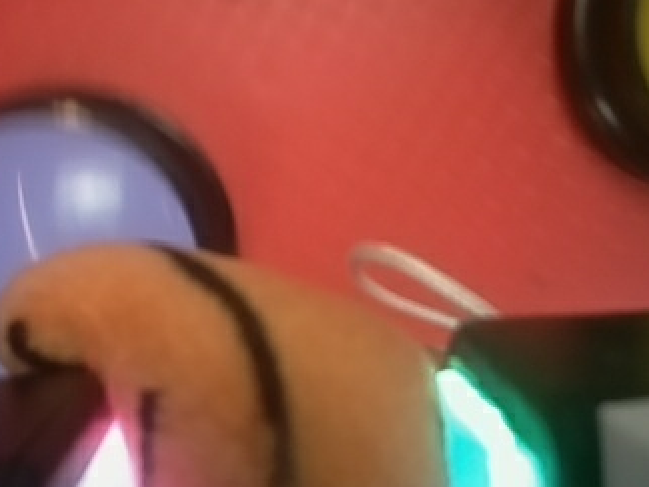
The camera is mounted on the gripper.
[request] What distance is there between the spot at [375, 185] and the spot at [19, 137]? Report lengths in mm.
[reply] 93 mm
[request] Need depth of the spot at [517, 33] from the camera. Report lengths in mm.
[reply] 182 mm
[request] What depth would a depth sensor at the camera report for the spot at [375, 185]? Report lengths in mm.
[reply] 184 mm
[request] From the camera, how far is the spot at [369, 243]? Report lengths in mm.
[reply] 186 mm
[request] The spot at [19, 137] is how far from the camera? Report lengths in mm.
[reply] 140 mm
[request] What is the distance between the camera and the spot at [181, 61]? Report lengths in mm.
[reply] 171 mm
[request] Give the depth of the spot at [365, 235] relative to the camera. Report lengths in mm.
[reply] 186 mm
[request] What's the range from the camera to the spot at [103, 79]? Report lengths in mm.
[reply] 169 mm
